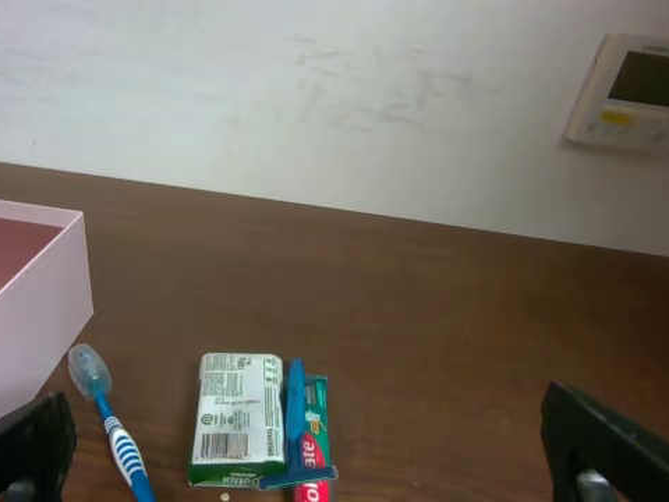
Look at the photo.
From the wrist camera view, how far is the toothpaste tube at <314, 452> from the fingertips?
17.9 cm
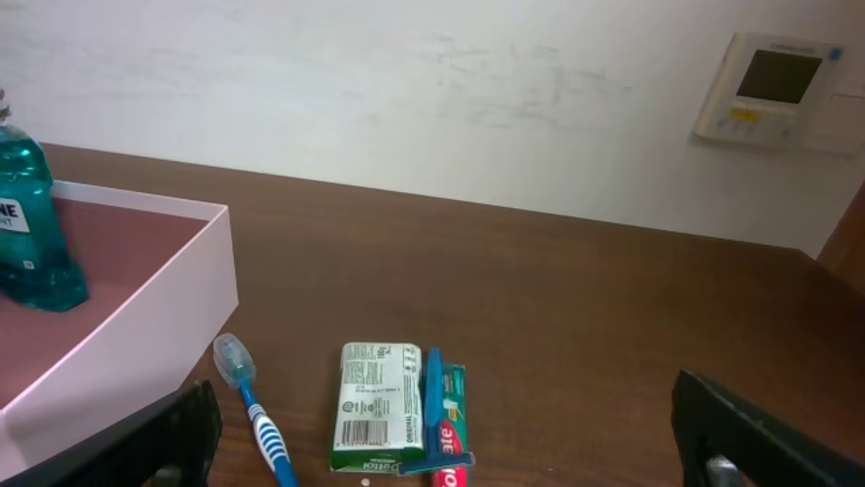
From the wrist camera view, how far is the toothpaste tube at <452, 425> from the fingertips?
18.9 cm
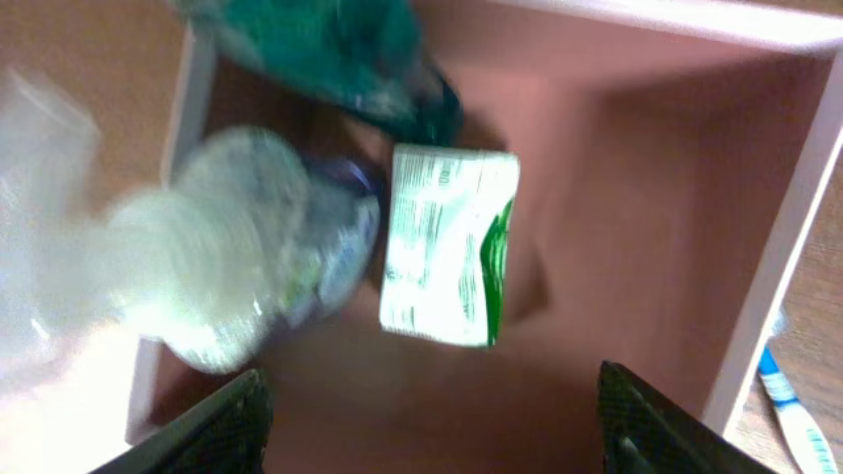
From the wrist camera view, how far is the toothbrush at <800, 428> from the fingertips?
18.9 cm
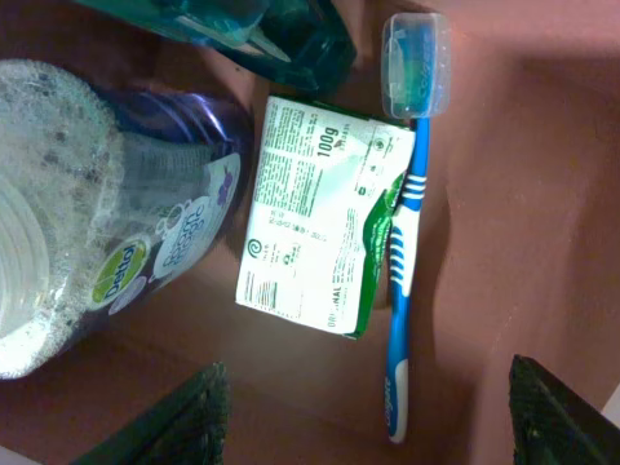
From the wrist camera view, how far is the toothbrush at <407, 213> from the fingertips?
8.6 cm
